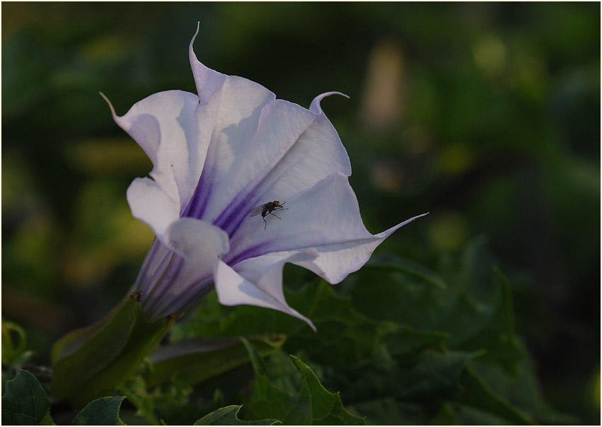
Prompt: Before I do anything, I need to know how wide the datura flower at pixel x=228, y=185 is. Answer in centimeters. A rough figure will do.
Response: The datura flower at pixel x=228, y=185: about 5 cm.

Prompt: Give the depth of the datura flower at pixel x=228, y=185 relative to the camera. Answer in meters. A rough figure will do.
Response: Somewhere near 0.20 m.

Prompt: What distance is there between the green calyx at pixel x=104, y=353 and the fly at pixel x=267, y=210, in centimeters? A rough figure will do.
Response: About 4 cm.

